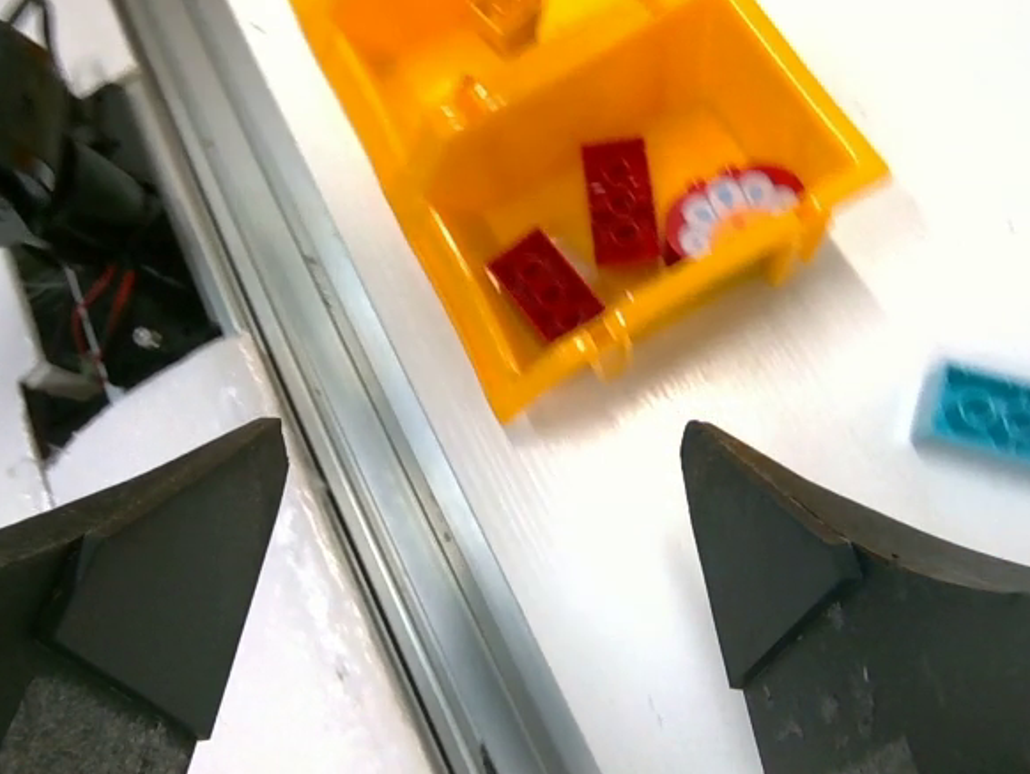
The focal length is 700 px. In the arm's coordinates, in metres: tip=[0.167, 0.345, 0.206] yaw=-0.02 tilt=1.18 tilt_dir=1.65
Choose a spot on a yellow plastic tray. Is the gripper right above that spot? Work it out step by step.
Yellow plastic tray: pixel (475, 119)
Going straight down, the gripper lands at: (588, 504)
Offset right in the image ~ -0.032 m
Offset up in the image ~ 0.153 m
Image right, in the arm's axes = (cos(yaw), sin(yaw)) = (cos(-0.02), sin(-0.02)) = (1.000, -0.020)
Image up, in the arm's axes = (-sin(yaw), cos(yaw)) = (0.020, 1.000)
Move = offset right * image right + offset up * image up = -0.032 * (1.000, -0.020) + 0.153 * (0.020, 1.000) = (-0.029, 0.154) m
New position = tip + move = (0.167, 0.345) + (-0.029, 0.154) = (0.138, 0.499) m
Length of the move = sqrt((-0.029)**2 + 0.154**2) = 0.157 m
Lined up (within 0.02 m)? 0.157 >= 0.02, so no
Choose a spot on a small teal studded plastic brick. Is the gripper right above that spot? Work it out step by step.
Small teal studded plastic brick: pixel (974, 411)
Going straight down, the gripper lands at: (588, 504)
Offset right in the image ~ 0.161 m
Offset up in the image ~ 0.032 m
Image right, in the arm's axes = (cos(yaw), sin(yaw)) = (cos(-0.02), sin(-0.02)) = (1.000, -0.020)
Image up, in the arm's axes = (-sin(yaw), cos(yaw)) = (0.020, 1.000)
Move = offset right * image right + offset up * image up = 0.161 * (1.000, -0.020) + 0.032 * (0.020, 1.000) = (0.162, 0.029) m
New position = tip + move = (0.167, 0.345) + (0.162, 0.029) = (0.329, 0.374) m
Length of the move = sqrt(0.162**2 + 0.029**2) = 0.165 m
Lined up (within 0.02 m)? 0.165 >= 0.02, so no
